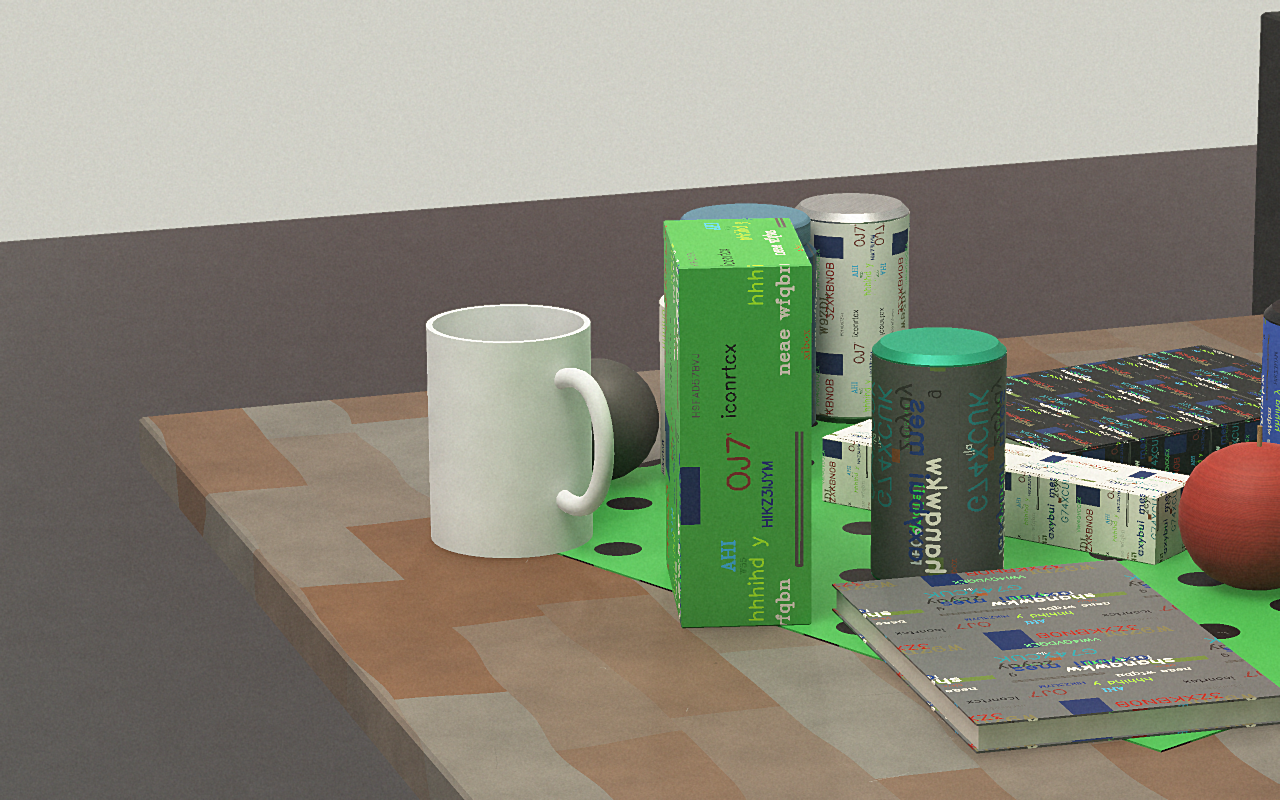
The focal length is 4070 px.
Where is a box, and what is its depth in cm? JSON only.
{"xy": [738, 422], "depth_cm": 192.8}
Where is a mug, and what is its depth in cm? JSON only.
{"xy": [514, 431], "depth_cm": 205.2}
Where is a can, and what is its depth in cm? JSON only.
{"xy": [855, 294], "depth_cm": 229.5}
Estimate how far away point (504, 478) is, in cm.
205.8
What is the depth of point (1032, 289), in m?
6.12
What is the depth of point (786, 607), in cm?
195.3
